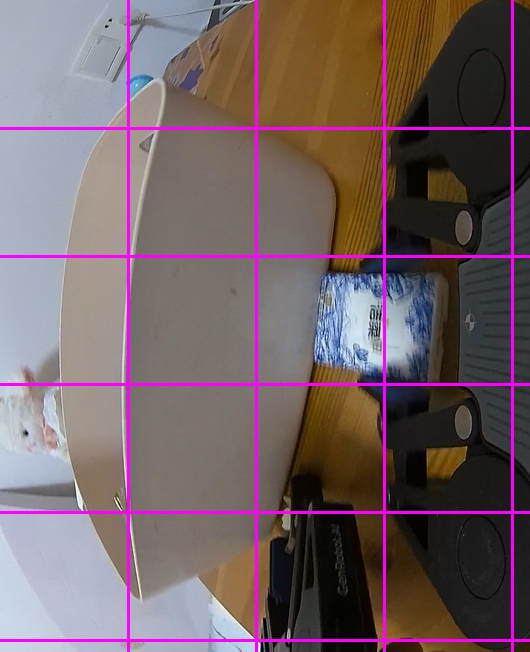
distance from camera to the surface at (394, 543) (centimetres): 14.4
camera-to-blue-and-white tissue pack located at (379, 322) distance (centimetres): 12.7
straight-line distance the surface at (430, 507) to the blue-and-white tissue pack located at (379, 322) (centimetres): 7.9
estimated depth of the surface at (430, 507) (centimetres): 6.1
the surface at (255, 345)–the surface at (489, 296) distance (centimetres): 10.2
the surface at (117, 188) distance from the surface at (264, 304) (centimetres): 19.6
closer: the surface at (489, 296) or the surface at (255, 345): surface at (489, 296)
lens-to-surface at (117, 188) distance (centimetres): 24.4
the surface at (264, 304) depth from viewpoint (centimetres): 13.9
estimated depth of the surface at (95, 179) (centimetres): 22.9
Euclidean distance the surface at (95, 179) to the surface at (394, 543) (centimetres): 33.2
